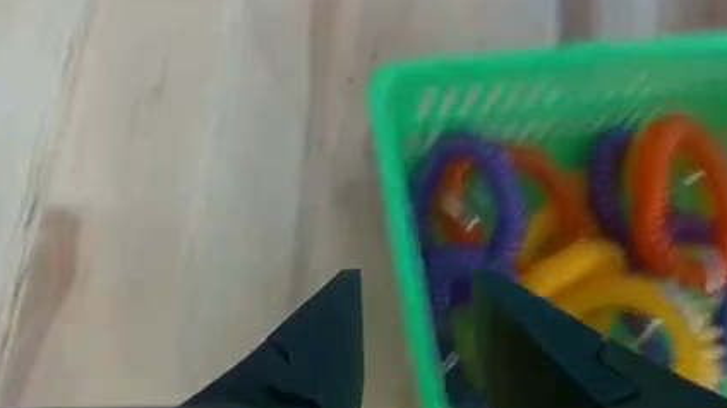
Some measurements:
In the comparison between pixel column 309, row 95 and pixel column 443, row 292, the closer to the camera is pixel column 443, row 292.
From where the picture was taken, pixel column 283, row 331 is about 7.7 centimetres away.
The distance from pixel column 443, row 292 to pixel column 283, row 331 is 9.3 centimetres.
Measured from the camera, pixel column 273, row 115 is 19.8 centimetres away.
